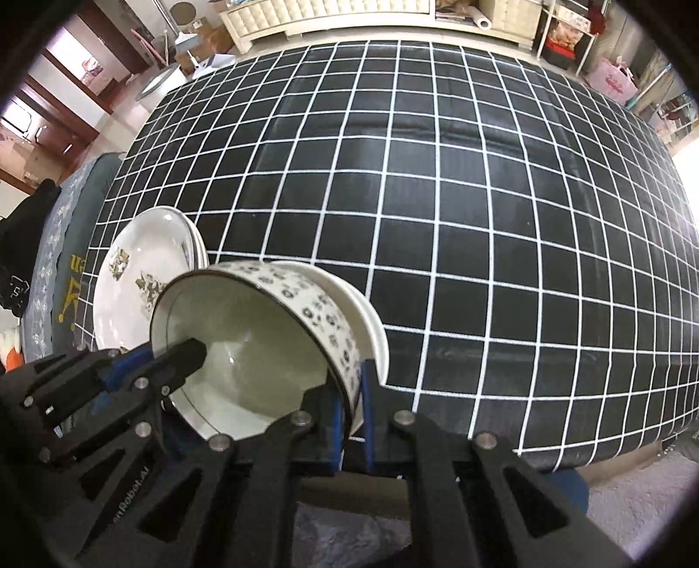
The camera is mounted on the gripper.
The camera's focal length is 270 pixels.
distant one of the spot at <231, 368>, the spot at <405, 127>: the spot at <405, 127>
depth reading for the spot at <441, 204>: 22.1 centimeters
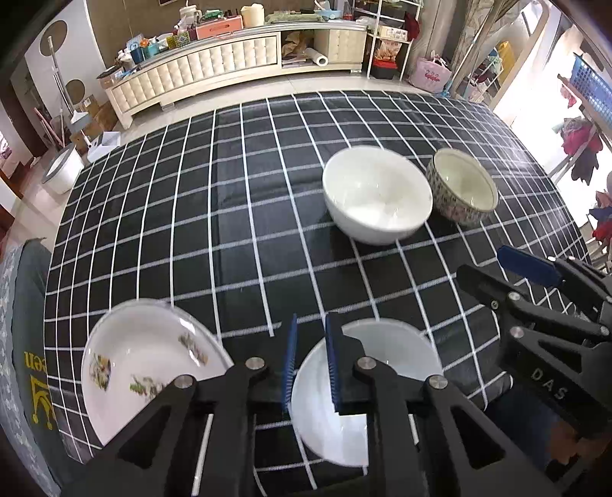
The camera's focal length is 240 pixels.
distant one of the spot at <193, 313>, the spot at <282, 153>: the spot at <282, 153>
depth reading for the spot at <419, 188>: 22.4 centimeters
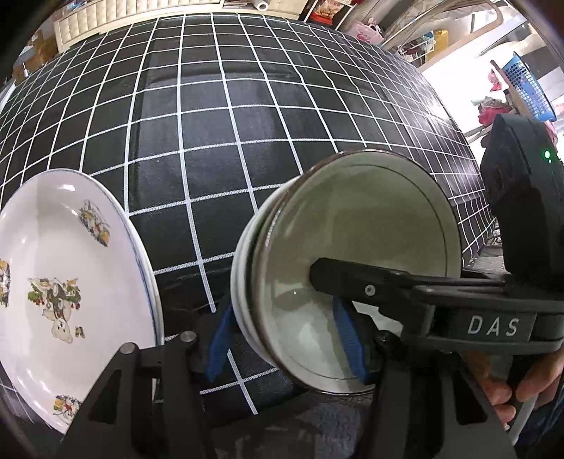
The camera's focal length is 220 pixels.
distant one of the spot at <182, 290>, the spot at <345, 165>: the spot at <182, 290>
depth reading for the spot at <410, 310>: 6.4 centimeters
